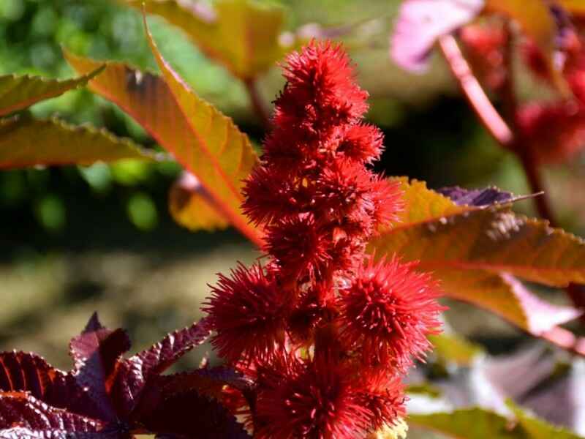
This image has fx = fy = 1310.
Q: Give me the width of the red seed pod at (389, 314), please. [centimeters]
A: 2.7 cm
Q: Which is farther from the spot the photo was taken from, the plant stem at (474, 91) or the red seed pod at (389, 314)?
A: The plant stem
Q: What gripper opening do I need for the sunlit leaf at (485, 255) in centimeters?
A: 3.1 cm
